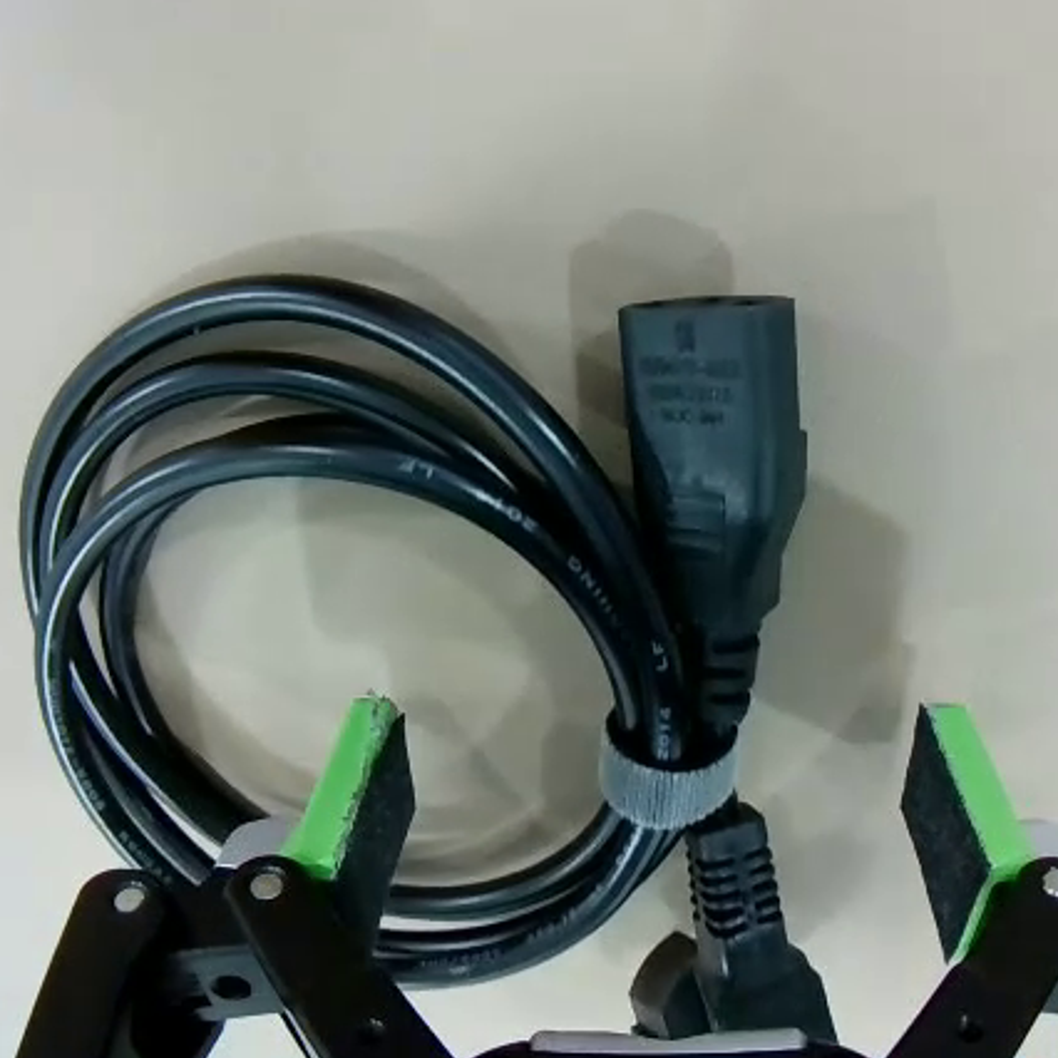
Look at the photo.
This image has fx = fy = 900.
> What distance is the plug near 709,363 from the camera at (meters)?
Its depth is about 0.110 meters.
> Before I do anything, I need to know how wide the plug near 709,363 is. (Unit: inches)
0.8 inches
